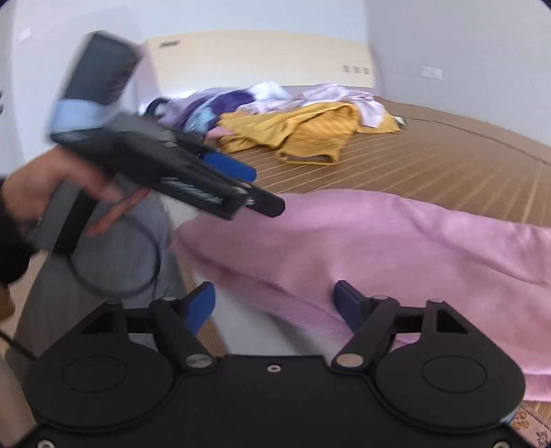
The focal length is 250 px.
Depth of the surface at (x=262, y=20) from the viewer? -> 126.2 cm
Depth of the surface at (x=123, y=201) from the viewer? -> 18.5 cm
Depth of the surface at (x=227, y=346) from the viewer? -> 16.2 cm
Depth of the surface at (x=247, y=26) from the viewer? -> 124.4 cm
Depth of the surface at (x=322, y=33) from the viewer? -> 147.3 cm
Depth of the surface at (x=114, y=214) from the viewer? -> 18.6 cm
